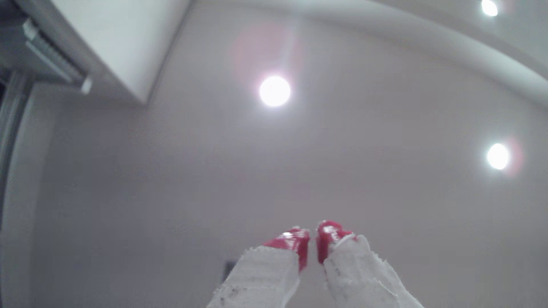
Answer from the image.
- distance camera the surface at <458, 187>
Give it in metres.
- 0.794 metres
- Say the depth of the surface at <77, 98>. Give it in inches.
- 30.6 inches
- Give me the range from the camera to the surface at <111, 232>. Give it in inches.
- 28.2 inches
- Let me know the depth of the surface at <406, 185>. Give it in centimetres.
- 78.4 centimetres
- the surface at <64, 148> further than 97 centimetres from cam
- no
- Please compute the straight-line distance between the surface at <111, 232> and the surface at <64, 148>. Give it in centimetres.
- 26.7 centimetres
